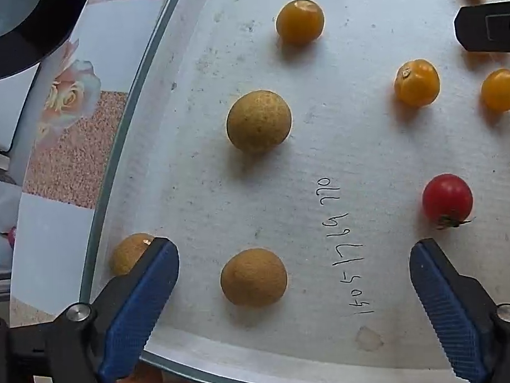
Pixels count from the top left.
I'm curious how wide the tan round fruit at (254, 275) is.
1) 1.5in
2) 2.4in
3) 1.0in
Answer:
3
The brown fruit at (130, 250) is how far from the camera?
1) 4.9in
2) 9.4in
3) 2.5in
Answer:
1
